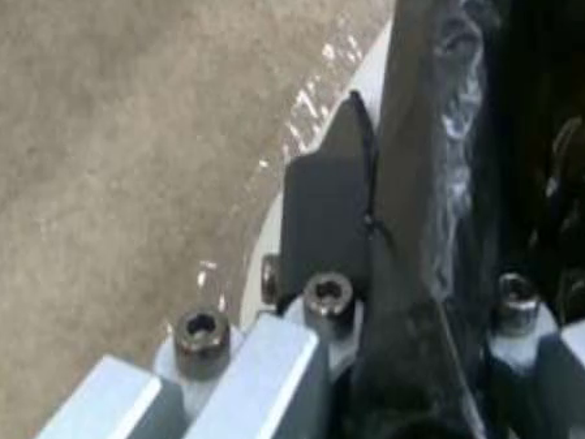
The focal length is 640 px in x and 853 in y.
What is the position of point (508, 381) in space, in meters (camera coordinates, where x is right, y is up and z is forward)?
(0.033, -0.018, 0.096)

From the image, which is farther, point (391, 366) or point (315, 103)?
point (315, 103)

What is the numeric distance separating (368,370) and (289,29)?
39.7 centimetres

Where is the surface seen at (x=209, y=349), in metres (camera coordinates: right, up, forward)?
(-0.012, -0.014, 0.094)

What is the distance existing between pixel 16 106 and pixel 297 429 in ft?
1.295

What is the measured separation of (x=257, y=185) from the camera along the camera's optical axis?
16.98 inches

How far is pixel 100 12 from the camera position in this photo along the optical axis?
1.484 ft

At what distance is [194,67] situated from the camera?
1.478 ft

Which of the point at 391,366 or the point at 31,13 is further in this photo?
the point at 31,13

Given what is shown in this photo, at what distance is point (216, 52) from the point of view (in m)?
0.455

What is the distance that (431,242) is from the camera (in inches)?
3.63

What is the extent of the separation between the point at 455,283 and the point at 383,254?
0.46 inches

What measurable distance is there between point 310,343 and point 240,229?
334 mm

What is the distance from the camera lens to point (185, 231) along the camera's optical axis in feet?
1.365

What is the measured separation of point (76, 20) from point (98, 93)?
0.156ft

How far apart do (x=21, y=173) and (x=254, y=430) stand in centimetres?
37.8

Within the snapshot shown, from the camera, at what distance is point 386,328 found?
0.298 feet

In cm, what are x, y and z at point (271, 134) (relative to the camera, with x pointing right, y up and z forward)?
(-1.4, 4.5, 44.3)

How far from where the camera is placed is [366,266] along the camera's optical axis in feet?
0.335

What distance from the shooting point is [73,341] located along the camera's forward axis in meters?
0.388
